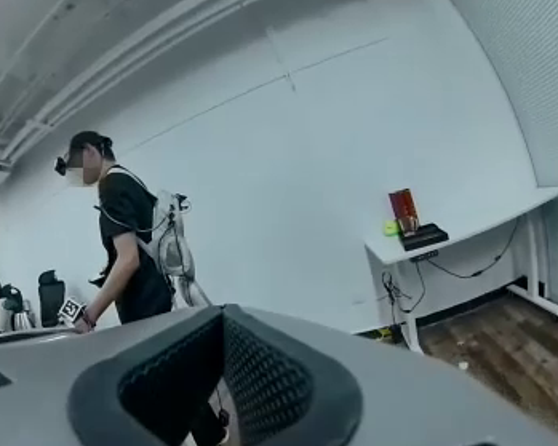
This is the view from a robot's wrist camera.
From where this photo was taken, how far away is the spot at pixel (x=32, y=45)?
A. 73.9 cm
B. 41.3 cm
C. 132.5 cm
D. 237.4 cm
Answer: C
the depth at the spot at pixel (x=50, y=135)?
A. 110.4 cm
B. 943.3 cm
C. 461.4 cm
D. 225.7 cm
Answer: D
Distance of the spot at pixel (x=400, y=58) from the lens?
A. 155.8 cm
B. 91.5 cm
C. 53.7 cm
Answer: A
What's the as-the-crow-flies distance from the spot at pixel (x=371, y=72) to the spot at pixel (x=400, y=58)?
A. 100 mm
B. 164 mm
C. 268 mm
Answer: C
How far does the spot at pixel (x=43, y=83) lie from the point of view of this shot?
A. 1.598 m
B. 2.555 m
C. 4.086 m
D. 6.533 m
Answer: A
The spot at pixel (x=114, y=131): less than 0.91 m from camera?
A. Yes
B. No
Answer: B
